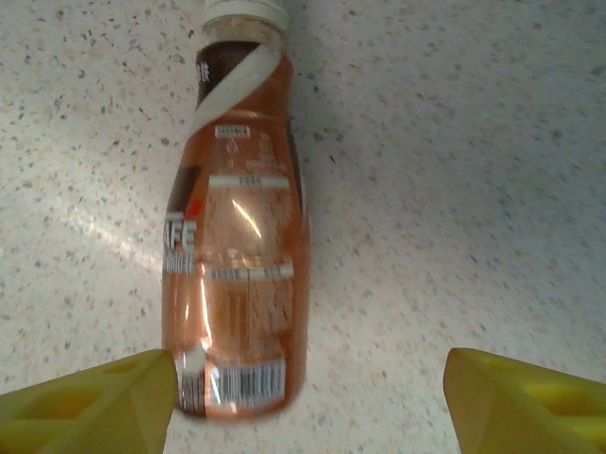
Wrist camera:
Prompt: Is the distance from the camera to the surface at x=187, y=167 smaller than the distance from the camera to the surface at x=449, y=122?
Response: Yes

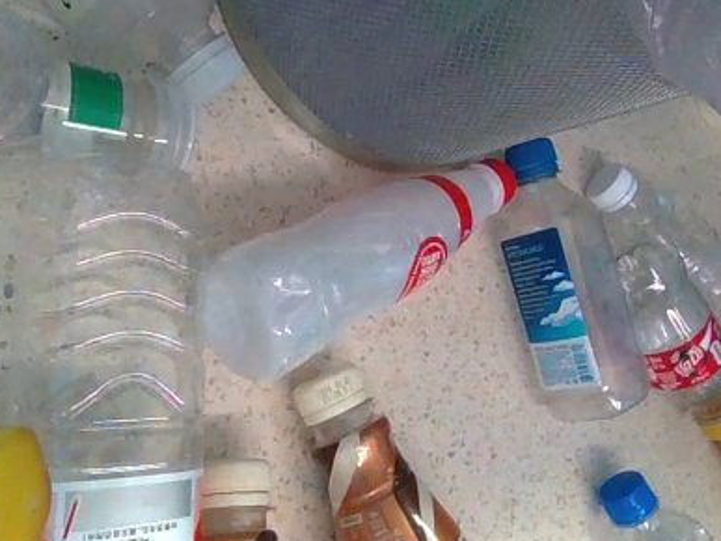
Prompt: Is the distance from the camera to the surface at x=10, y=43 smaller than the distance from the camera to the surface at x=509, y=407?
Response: Yes

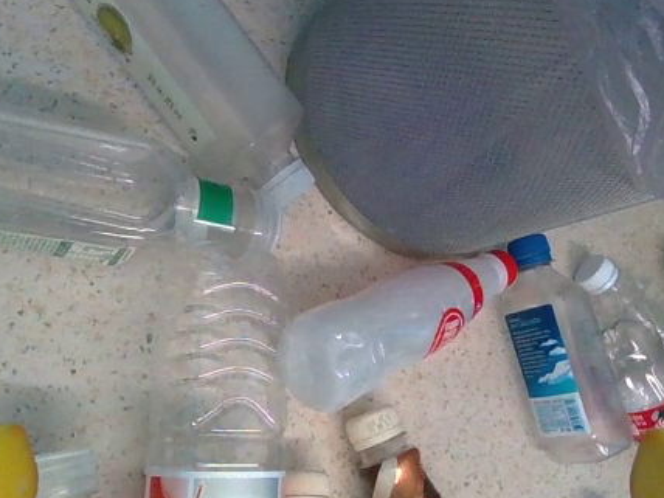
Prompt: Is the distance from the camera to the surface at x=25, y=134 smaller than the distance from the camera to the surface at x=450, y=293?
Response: Yes

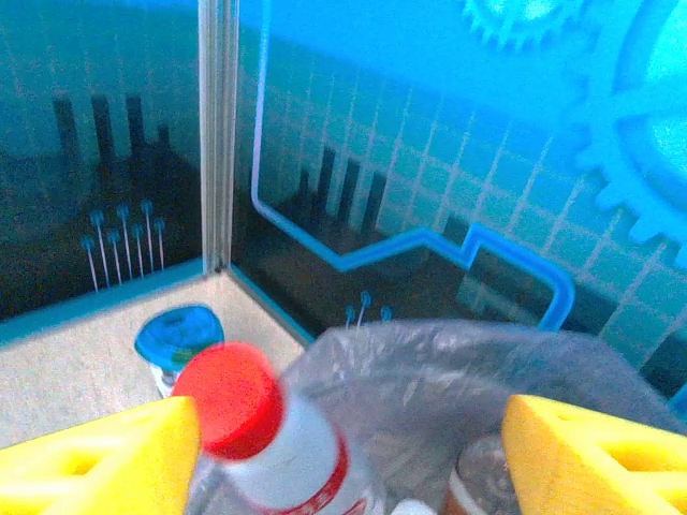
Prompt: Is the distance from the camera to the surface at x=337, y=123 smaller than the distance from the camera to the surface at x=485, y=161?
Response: No

